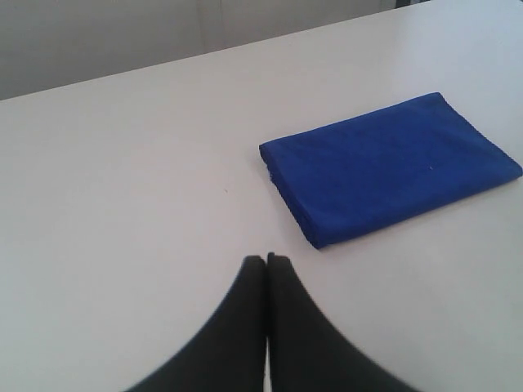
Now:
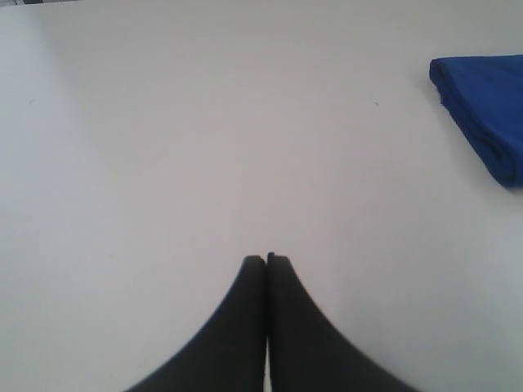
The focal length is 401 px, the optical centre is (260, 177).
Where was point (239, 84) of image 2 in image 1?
[113, 193]
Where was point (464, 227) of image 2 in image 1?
hidden
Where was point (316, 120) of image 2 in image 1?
[183, 217]
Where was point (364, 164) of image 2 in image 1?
[224, 251]
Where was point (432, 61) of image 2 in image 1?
[259, 146]
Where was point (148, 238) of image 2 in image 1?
[70, 368]
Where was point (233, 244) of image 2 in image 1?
[138, 353]
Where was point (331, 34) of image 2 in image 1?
[182, 122]
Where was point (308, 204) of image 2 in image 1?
[188, 300]
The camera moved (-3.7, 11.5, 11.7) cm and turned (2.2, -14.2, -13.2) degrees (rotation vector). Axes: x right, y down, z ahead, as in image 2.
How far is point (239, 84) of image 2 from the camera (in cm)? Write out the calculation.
In image 1: (113, 193)
Lens distortion: small
Without the rotation = (113, 193) rotated by (-2.2, 14.2, 13.2) degrees = (216, 186)
Shift in y = 186 − 84 = 102 px
Pixels from centre = 186 − 177 = 9 px
Depth = (focal length × move down − pixels from centre × move ahead) / shift = (401 × 11.5 − 9 × 11.7) / 102 = (4611.5 − 105.3) / 102 = 4506.2 / 102 = 44.2 cm
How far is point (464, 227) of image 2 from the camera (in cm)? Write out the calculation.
In image 1: hidden, so can't triangulate
Depth ≈ 28.6 cm
